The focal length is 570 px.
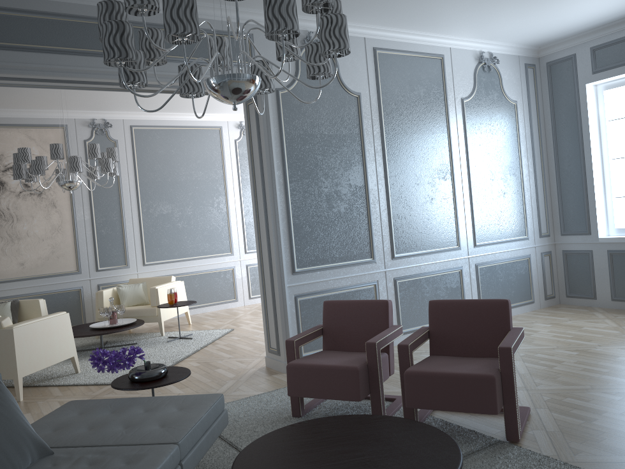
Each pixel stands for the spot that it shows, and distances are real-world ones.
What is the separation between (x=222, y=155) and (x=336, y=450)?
625cm

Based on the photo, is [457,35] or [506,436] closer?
[506,436]

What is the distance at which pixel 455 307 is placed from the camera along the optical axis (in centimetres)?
320

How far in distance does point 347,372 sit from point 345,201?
76.2 inches

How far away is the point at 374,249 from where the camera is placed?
15.8 feet

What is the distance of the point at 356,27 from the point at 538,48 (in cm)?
238

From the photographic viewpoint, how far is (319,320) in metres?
4.50

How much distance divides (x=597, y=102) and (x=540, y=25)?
112 centimetres

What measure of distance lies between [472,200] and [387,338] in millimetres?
2656

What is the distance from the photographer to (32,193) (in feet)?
22.0

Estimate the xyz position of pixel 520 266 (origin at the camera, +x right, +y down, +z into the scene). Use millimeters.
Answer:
(2134, 326, 5815)

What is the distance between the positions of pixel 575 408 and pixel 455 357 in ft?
2.31

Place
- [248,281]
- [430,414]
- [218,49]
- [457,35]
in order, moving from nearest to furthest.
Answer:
1. [218,49]
2. [430,414]
3. [457,35]
4. [248,281]

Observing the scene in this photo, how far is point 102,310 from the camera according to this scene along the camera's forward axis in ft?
19.1

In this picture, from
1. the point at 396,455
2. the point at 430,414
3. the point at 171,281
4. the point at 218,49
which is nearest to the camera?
the point at 396,455

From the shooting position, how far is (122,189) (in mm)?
7256

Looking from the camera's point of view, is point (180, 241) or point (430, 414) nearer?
point (430, 414)

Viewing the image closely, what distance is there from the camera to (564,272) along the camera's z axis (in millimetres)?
6064

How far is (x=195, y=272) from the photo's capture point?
7748mm

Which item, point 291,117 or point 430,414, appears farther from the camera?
point 291,117

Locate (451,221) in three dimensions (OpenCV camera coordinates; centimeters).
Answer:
(130, -12, 530)

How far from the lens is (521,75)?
5.91m

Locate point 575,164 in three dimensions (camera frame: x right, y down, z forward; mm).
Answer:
(2710, -723, 5834)
